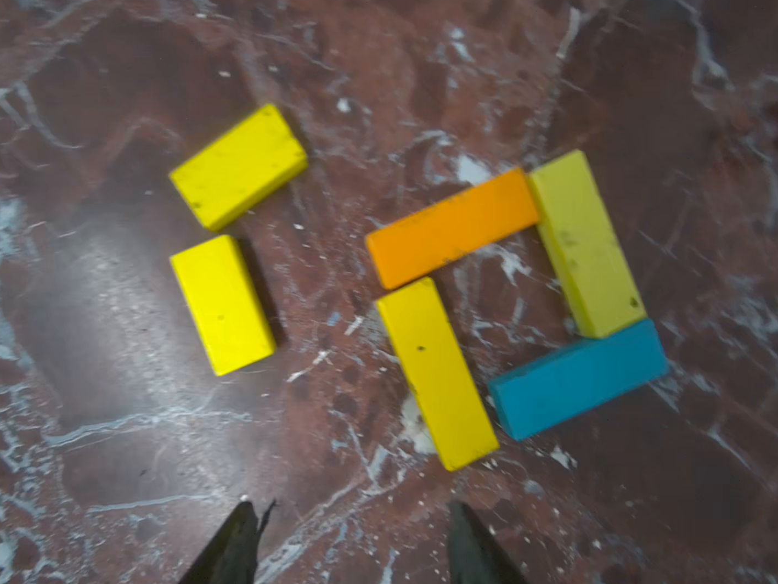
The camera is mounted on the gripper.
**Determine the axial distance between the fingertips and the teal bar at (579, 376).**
About 9.7 cm, forward only.

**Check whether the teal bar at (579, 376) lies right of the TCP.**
yes

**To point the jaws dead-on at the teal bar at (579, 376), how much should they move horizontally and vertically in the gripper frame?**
You'd move 12.0 cm to the right and 3.0 cm down.

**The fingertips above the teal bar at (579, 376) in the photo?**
No.

